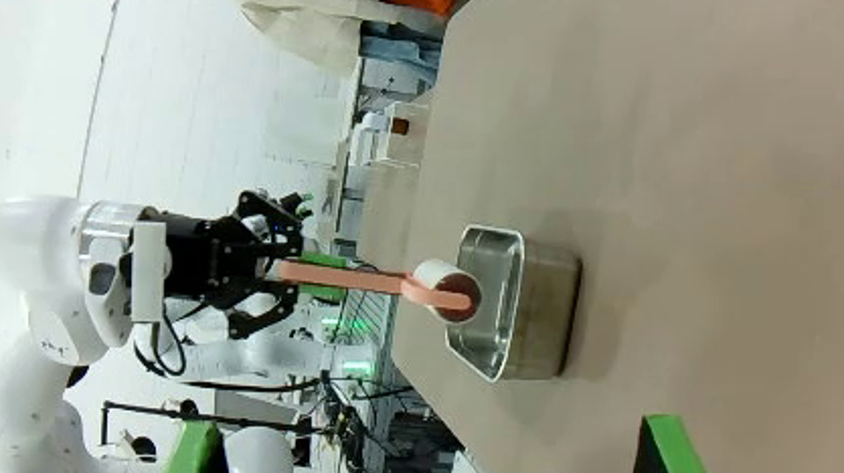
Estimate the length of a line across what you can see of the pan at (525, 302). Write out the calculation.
True span ≈ 11.7 cm
Edges: (501, 380), (524, 235)
Apparent span = √((524 - 501)² + (380 - 235)²) = 147 px
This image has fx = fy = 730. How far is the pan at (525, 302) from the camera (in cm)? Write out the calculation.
Distance from the camera = focal length · true span / apparent span = 730 · 11.7 / 147 = 58.1 cm
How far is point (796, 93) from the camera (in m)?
0.364
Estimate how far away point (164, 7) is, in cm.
411.9
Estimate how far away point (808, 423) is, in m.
0.319
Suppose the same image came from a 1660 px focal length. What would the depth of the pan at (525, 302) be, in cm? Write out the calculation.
Distance from the camera = focal length · true span / apparent span = 1660 · 11.7 / 147 = 132.1 cm
